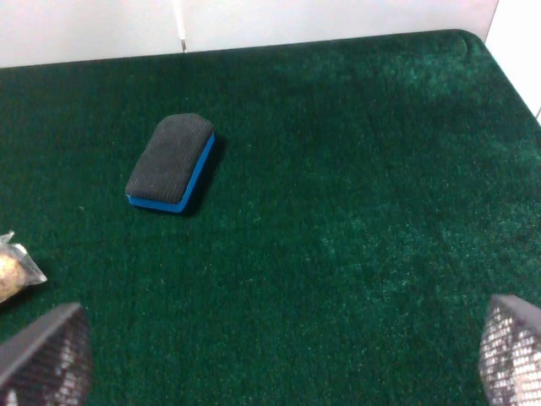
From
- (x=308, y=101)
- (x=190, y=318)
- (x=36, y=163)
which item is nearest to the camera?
(x=190, y=318)

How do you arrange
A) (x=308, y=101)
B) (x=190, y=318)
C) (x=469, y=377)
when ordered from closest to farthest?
(x=469, y=377) → (x=190, y=318) → (x=308, y=101)

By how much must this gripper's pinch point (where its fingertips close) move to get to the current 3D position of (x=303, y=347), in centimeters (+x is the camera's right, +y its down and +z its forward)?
(2.2, 7.7, 27.1)

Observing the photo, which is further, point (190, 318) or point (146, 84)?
point (146, 84)

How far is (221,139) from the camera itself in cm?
54.6

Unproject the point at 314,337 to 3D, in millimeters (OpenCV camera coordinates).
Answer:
(35, 101, 396)

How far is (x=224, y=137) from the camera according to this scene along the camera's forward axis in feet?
1.80

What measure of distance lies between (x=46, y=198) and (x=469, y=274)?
396mm

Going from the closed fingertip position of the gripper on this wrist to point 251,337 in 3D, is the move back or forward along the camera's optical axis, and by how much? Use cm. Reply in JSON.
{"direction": "forward", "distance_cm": 27.8}

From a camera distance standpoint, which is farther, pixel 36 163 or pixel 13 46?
pixel 13 46

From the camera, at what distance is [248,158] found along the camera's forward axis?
526 millimetres

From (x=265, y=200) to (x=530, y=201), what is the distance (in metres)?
0.25

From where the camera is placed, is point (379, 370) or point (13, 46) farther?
point (13, 46)

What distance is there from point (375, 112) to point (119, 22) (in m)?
0.33

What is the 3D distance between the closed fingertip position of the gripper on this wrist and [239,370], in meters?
0.28

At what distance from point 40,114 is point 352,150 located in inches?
13.87

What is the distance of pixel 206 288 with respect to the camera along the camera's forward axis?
427 millimetres

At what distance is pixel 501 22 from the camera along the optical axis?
0.65 meters

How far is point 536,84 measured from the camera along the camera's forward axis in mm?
582

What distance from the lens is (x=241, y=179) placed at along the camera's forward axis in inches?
19.97

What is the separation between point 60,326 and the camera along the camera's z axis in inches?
4.25

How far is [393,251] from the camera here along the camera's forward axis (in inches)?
17.53

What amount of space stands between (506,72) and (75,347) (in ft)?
2.15

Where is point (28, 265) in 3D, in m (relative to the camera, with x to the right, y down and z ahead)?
(-0.198, 0.049, 0.424)

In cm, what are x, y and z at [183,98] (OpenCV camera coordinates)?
(-9.9, -12.5, 59.3)

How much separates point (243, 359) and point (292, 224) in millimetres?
134

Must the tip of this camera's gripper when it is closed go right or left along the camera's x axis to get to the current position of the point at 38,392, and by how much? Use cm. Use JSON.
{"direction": "left", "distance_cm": 4.9}
